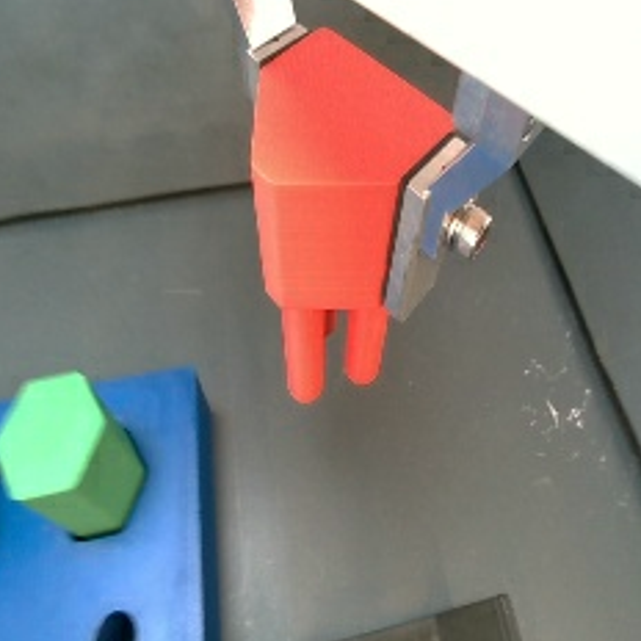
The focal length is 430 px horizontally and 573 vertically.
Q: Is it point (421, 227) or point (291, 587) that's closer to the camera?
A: Point (421, 227)
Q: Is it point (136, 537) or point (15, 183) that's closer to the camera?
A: Point (136, 537)
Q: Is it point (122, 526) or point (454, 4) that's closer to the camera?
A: Point (454, 4)
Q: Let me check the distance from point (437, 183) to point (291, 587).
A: 0.196 m
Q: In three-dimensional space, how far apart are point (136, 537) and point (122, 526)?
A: 0.008 m
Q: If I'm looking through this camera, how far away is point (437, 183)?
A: 0.105 m
